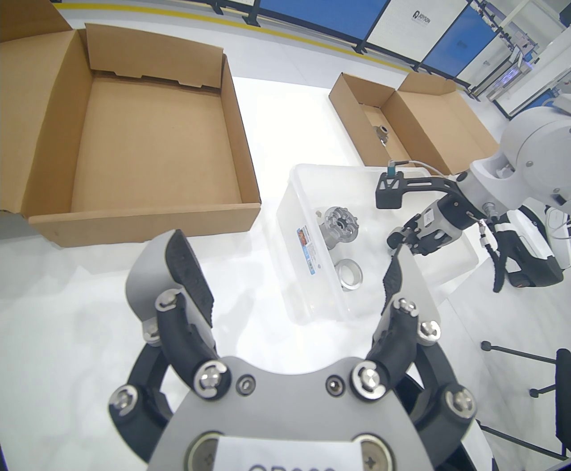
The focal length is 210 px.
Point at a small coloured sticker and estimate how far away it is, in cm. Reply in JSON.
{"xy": [308, 243], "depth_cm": 26.4}
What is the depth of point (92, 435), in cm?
17.8
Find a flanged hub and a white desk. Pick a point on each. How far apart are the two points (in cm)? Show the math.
Flanged hub: at (341, 222), depth ~ 30.9 cm
White desk: at (67, 311), depth ~ 20.8 cm
Gap across the image ~ 32.7 cm
Depth gap = 30.9 - 20.8 = 10.1 cm
Straight-line distance = sqrt(gap across the image**2 + depth gap**2) = sqrt(32.7**2 + 10.1**2) = 34.2 cm
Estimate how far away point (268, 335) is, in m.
0.27
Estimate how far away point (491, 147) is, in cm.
55.6
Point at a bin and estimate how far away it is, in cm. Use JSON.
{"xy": [293, 291], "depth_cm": 30.1}
